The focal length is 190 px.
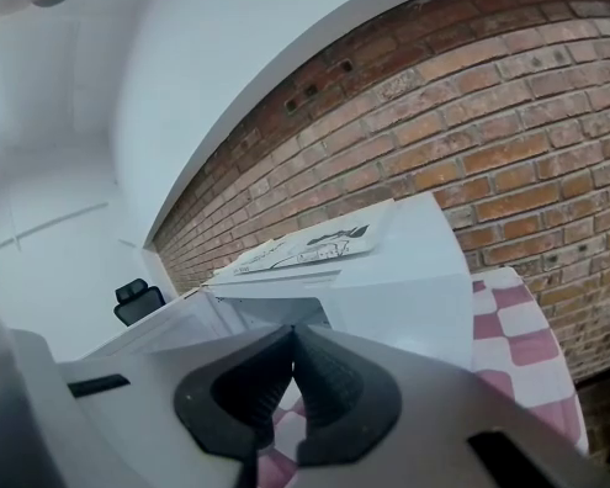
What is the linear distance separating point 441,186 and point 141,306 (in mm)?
2337

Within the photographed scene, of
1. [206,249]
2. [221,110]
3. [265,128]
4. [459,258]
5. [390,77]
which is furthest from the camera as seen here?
[206,249]

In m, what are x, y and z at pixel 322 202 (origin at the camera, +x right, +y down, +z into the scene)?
(0.054, -0.127, 0.565)

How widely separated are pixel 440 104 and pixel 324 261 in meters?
0.459

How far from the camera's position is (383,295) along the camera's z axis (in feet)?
0.392

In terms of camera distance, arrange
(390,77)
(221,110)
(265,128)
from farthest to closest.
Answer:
1. (265,128)
2. (221,110)
3. (390,77)

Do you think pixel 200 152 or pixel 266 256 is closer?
pixel 266 256

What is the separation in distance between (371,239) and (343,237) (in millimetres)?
44

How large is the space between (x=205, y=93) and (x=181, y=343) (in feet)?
2.356

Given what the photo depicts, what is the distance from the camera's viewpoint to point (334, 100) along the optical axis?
1.386ft

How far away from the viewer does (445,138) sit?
0.335m

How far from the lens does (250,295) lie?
0.888 feet

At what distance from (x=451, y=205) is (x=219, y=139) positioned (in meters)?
0.772

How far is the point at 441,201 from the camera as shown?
1.288 ft

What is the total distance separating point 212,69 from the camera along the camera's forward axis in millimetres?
410

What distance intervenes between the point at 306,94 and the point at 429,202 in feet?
1.507

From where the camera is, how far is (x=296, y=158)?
1.802ft

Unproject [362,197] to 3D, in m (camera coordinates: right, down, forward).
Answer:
(0.161, -0.127, 0.495)

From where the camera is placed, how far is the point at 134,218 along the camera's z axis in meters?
1.510

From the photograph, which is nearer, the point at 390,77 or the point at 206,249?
the point at 390,77

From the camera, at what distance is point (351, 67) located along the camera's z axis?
361 mm

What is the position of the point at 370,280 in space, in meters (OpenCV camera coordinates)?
(0.046, 0.026, 0.128)

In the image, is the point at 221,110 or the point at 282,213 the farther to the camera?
the point at 282,213
